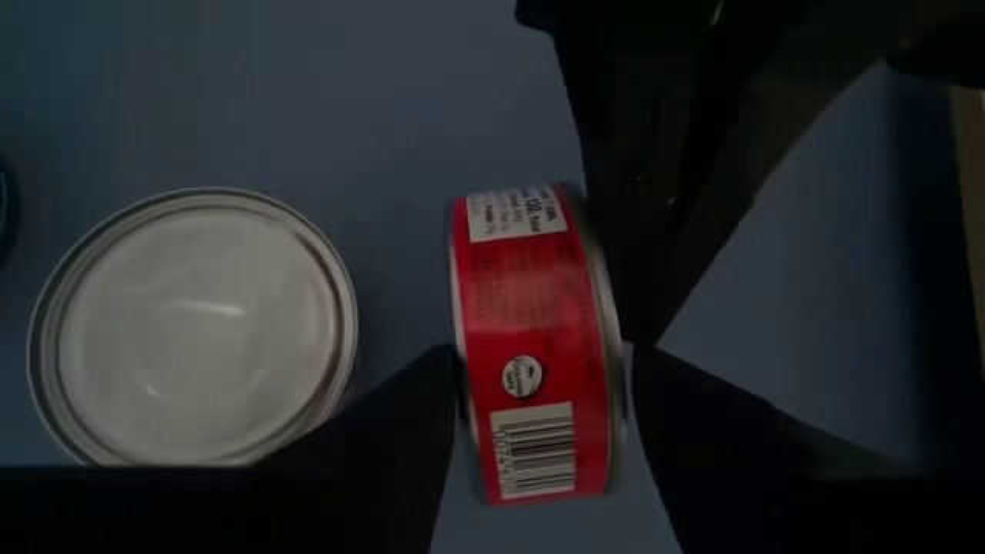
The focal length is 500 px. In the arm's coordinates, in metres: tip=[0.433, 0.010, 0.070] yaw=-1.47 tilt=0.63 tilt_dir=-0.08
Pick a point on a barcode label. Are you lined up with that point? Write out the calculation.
Barcode label: at (534, 451)
Spot straight below the gripper: (544, 365)
Error right in the image ~ -0.003 m
Error up in the image ~ -0.018 m
Image right, in the arm's axes = (cos(yaw), sin(yaw)) = (cos(-1.47), sin(-1.47)) = (0.101, -0.995)
Image up, in the arm's axes = (-sin(yaw), cos(yaw)) = (0.995, 0.101)
Move = error right * image right + error up * image up = -0.003 * (0.101, -0.995) + (-0.018) * (0.995, 0.101) = (-0.018, 0.001) m
New position = tip + move = (0.433, 0.010) + (-0.018, 0.001) = (0.415, 0.011) m
Distance to move = sqrt((-0.018)**2 + 0.001**2) = 0.018 m
Lined up (within 0.02 m)? 0.018 < 0.02, so yes
